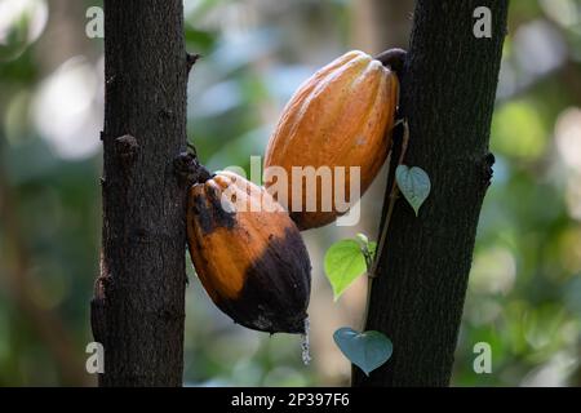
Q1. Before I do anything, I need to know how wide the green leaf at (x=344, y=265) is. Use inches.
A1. 1.5 in

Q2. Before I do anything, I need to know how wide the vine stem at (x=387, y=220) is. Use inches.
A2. 0.2 in

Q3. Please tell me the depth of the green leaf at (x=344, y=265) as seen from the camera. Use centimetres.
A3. 127.3 cm

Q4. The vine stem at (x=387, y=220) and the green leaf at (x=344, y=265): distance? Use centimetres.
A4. 8.2 cm

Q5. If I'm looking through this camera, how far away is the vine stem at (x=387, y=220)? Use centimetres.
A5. 121.4 cm

